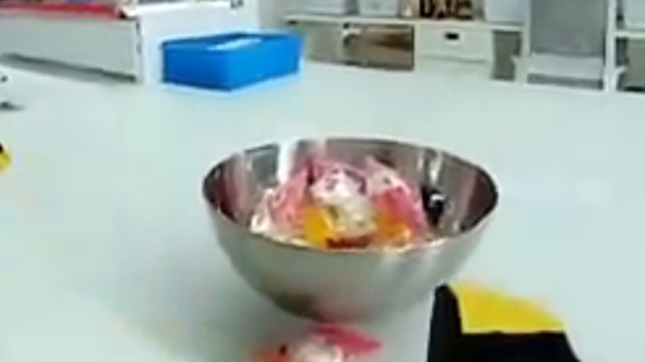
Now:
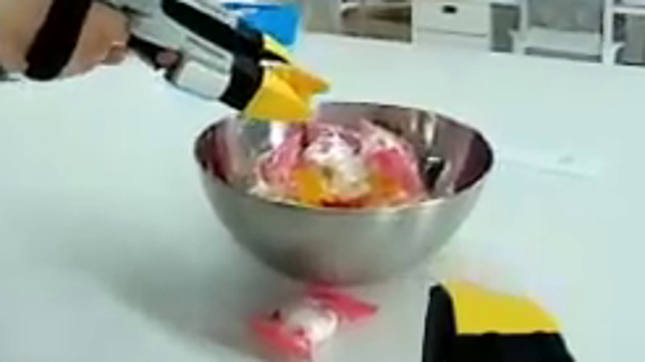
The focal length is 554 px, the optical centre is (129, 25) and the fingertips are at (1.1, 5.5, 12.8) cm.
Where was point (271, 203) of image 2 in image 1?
[277, 243]
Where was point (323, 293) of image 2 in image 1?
[329, 330]
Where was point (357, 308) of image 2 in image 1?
[362, 344]
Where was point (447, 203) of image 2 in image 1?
[451, 241]
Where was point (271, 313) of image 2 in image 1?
[277, 348]
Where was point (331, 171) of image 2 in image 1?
[337, 210]
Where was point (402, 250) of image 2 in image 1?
[407, 288]
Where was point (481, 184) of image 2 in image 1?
[485, 222]
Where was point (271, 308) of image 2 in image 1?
[277, 343]
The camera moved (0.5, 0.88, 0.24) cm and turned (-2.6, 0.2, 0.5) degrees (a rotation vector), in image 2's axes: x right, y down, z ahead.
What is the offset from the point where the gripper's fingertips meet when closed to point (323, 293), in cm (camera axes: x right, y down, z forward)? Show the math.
In image 1: (329, 330)
Lens distortion: too large to triangulate
Depth ≈ 29.6 cm
Right of the camera ≈ 11.9 cm
Down from the camera ≈ 16.4 cm
From the fingertips = (right, down, depth) - fingertips = (11.9, 16.4, 29.6) - (1.1, 5.5, 12.8) = (10.8, 10.9, 16.8) cm
Between the fingers? no
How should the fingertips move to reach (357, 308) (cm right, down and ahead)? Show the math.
In image 1: (362, 344)
Lens distortion: too large to triangulate
Depth ≈ 27.8 cm
Right of the camera ≈ 13.5 cm
Down from the camera ≈ 16.8 cm
From the fingertips = (right, down, depth) - fingertips = (13.5, 16.8, 27.8) - (1.1, 5.5, 12.8) = (12.4, 11.3, 15.0) cm
Between the fingers? no
